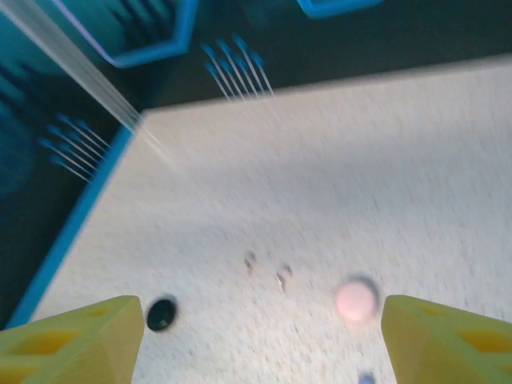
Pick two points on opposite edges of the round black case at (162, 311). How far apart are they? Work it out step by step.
Physical size ~ 4.6 cm
Opposite edges: (162, 298), (162, 330)
Size in the image = 330 - 298 = 32 px
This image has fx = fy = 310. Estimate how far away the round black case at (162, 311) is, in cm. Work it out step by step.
Depth = focal length * physical size / size in the image = 310 * 4.6 / 32 = 44.6 cm
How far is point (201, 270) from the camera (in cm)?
50.3
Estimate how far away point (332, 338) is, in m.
0.374
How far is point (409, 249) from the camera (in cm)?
39.3
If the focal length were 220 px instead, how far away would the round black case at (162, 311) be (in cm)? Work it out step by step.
Depth = focal length * physical size / size in the image = 220 * 4.6 / 32 = 31.6 cm
